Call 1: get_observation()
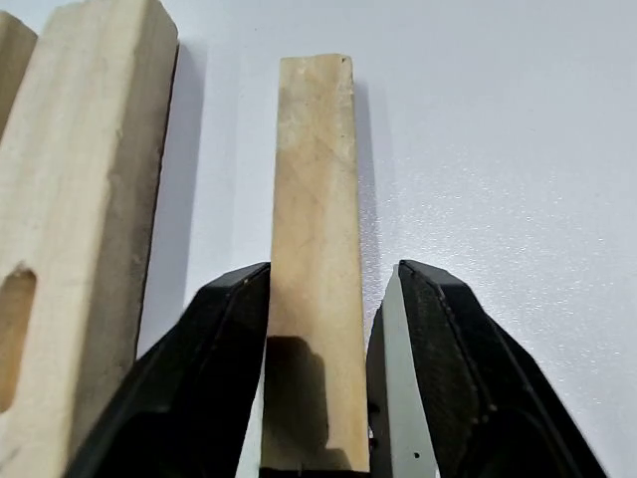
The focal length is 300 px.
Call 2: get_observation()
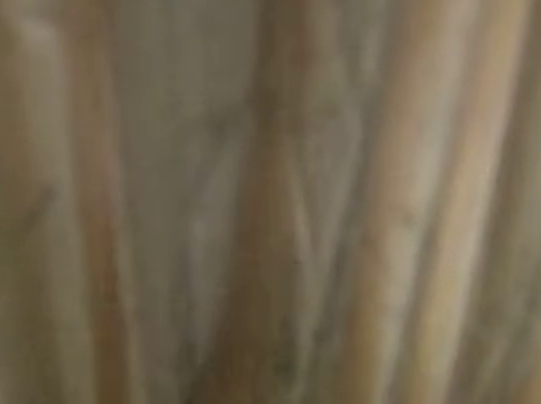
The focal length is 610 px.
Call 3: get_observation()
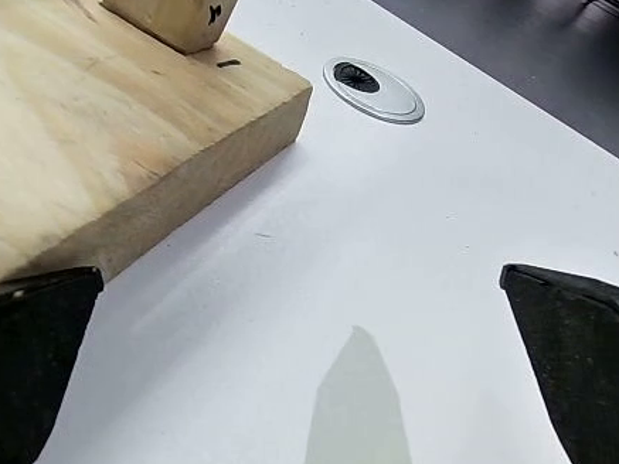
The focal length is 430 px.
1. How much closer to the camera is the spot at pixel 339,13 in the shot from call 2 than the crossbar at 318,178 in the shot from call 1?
2.3 inches
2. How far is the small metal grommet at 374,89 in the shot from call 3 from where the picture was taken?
9.5 inches
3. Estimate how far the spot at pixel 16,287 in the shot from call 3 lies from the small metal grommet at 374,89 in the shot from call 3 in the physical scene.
8.3 inches
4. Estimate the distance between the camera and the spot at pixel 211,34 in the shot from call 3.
6.3 inches
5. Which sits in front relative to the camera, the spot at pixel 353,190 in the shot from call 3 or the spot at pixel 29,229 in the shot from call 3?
the spot at pixel 29,229 in the shot from call 3
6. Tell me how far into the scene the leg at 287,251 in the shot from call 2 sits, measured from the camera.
1.9 inches
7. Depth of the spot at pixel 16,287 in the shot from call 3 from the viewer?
2.6 inches
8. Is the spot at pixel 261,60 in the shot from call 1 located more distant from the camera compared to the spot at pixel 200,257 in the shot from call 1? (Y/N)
Y
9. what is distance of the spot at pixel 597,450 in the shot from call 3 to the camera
2.7 inches
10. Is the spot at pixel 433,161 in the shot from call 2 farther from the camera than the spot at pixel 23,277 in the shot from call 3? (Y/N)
N
